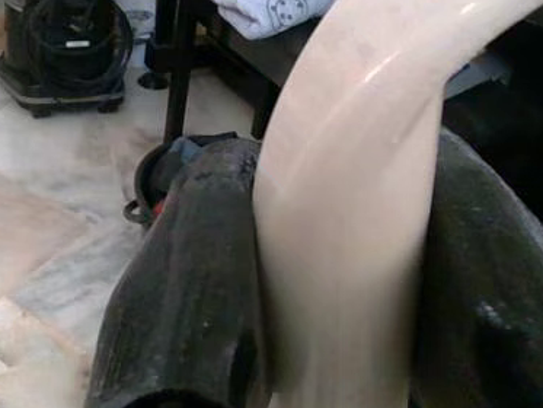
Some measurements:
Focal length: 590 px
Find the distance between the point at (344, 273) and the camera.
about 6.6 cm
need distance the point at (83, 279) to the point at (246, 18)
about 51.7 cm
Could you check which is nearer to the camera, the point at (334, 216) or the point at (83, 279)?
the point at (334, 216)
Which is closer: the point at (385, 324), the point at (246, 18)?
the point at (385, 324)
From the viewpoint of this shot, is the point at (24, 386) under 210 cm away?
yes
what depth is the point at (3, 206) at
about 110.1 cm
